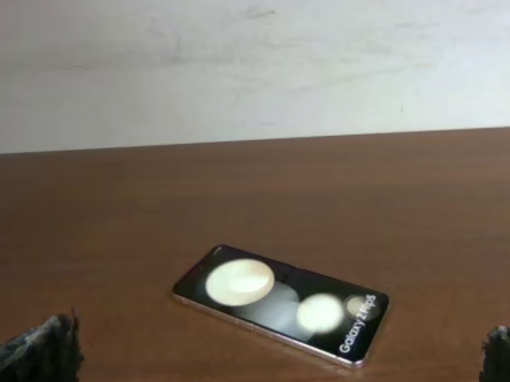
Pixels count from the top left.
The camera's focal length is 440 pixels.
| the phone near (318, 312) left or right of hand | right |
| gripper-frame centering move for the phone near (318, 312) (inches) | right 1, down 6 |
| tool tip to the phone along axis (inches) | 7 |
